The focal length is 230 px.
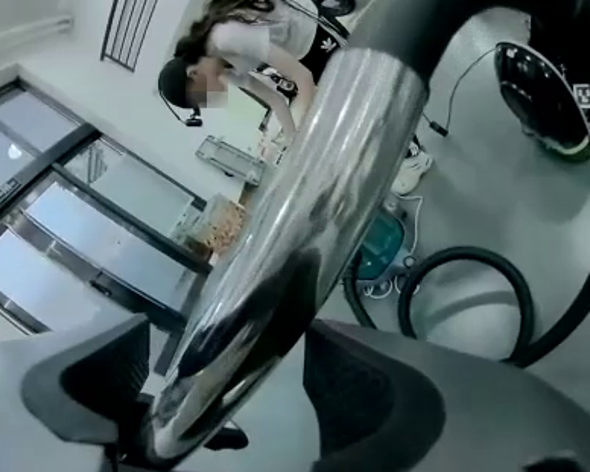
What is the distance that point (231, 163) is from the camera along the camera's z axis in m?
3.469

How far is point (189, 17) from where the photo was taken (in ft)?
7.495

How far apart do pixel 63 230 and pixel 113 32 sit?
3.507 metres

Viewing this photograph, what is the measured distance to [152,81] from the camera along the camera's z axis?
284.5cm

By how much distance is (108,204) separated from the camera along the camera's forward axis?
216.8 centimetres

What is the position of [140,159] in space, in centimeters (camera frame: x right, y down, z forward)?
(-225.7, -114.6, 277.8)

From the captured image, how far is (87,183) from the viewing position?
6.788ft

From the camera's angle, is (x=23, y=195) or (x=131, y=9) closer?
(x=23, y=195)

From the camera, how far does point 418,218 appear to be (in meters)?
1.027

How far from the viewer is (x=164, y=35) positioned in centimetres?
229.8

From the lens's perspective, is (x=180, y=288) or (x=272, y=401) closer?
(x=272, y=401)

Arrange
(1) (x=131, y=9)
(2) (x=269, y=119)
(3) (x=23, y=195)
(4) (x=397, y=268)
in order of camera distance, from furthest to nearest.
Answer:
(2) (x=269, y=119)
(1) (x=131, y=9)
(3) (x=23, y=195)
(4) (x=397, y=268)

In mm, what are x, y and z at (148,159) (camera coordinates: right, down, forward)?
(-2078, -1112, 2737)

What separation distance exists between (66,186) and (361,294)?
3.212m

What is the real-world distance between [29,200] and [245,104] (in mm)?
4997

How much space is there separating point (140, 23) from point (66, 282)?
12.996 feet

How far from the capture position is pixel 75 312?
5.200ft

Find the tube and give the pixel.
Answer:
[327, 180]
